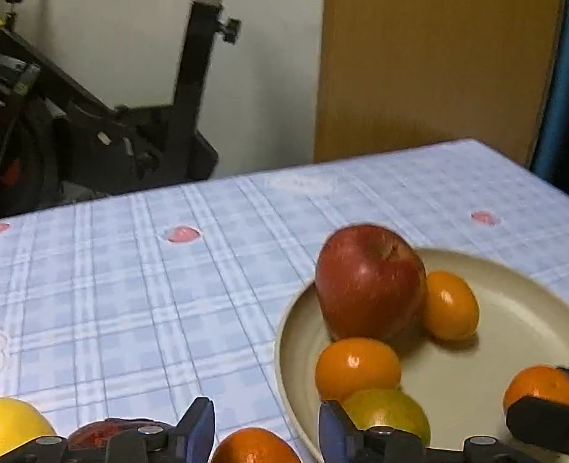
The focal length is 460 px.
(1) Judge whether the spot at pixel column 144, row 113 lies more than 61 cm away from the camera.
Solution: yes
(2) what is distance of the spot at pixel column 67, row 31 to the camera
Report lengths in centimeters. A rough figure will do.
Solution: I'd estimate 115 cm.
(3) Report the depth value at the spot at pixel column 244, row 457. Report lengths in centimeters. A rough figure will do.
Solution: 16 cm.
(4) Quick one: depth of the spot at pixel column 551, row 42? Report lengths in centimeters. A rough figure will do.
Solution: 52 cm from the camera.
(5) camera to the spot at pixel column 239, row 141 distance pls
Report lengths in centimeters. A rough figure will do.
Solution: Depth: 129 cm.
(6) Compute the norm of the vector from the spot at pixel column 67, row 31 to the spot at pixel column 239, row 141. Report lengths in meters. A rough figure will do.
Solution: My estimate is 0.61 m.
